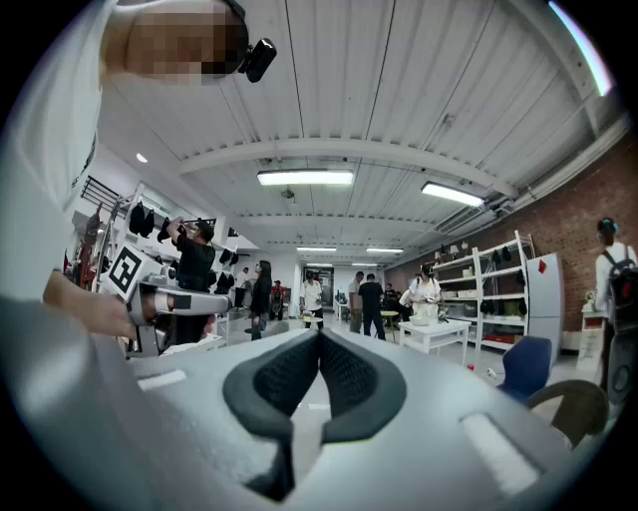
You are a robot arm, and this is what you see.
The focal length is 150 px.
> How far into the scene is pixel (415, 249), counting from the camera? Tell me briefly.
Looking through the camera, pixel (415, 249) is about 15.8 feet away.
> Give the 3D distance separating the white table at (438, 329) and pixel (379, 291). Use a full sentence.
In the real scene, the white table at (438, 329) and pixel (379, 291) are separated by 5.1 feet, point to point.
